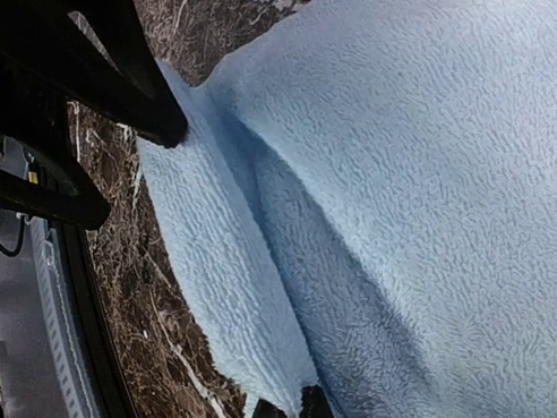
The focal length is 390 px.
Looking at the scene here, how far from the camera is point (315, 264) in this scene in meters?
0.118

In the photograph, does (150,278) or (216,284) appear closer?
(216,284)

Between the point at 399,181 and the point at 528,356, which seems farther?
the point at 399,181

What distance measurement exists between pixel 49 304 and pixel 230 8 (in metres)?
0.295

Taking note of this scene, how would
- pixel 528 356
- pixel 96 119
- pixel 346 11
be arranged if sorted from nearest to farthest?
pixel 528 356
pixel 346 11
pixel 96 119

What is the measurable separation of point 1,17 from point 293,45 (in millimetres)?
102

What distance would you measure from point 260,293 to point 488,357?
0.063 metres

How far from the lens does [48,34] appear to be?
3.02 inches

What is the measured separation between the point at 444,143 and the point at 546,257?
4.3 centimetres

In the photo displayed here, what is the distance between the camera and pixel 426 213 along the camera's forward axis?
0.104 metres

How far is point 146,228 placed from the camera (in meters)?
0.210

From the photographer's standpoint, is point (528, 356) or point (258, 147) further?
point (258, 147)

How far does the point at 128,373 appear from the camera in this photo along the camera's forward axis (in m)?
0.211

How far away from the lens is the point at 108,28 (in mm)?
115

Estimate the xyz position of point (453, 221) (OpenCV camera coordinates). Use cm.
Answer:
(4.8, 0.3, 9.9)

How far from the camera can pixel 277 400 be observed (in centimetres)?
8.3

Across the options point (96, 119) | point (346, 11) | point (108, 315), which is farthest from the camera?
point (96, 119)

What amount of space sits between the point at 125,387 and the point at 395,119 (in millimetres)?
216

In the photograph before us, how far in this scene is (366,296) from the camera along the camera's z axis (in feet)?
0.363

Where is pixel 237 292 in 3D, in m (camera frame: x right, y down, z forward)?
(-0.011, 0.022, 0.101)

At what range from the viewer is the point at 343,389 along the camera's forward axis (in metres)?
0.107

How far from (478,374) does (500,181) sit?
0.052 meters

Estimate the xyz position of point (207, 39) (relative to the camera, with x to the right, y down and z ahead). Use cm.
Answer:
(-3.9, -9.2, 19.6)
